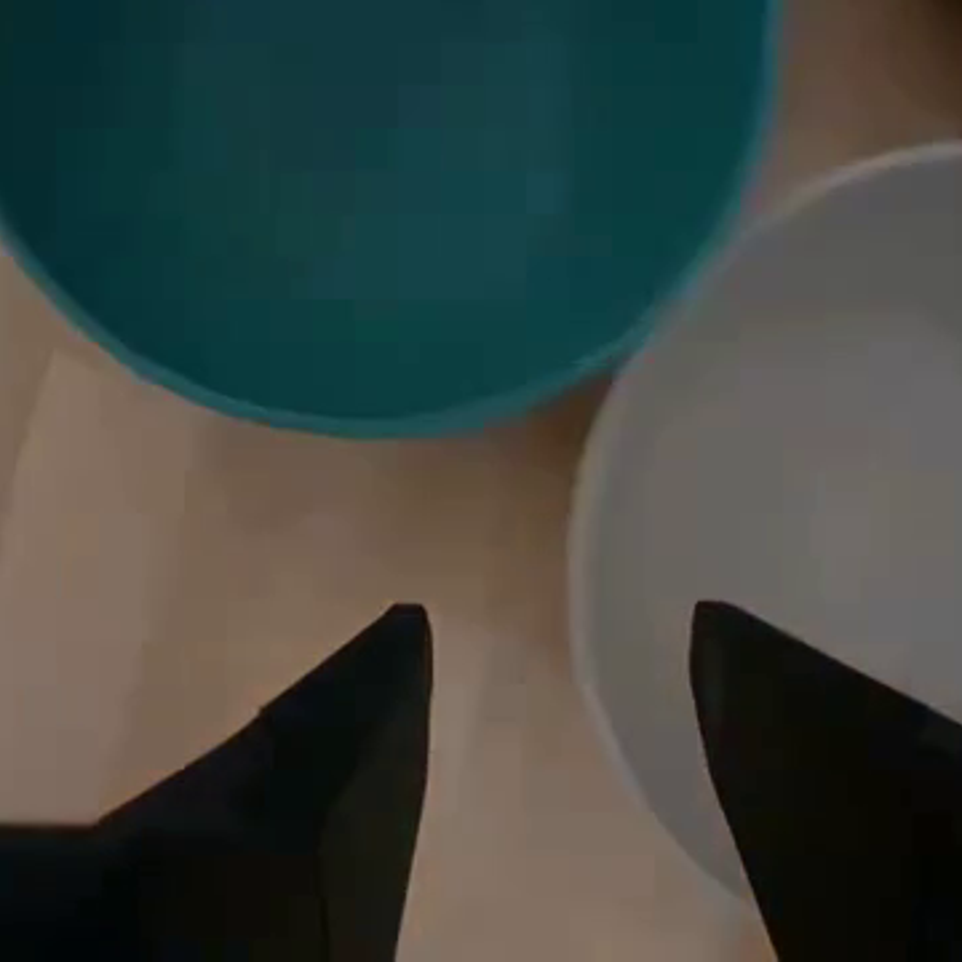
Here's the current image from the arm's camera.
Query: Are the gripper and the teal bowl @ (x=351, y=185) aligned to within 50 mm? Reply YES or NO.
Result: NO
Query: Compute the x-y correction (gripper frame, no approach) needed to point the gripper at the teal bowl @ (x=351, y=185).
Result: Move the gripper 4.3 cm to the left and 5.3 cm up.
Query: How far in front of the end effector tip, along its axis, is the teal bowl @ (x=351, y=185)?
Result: About 11.7 cm, forward only.
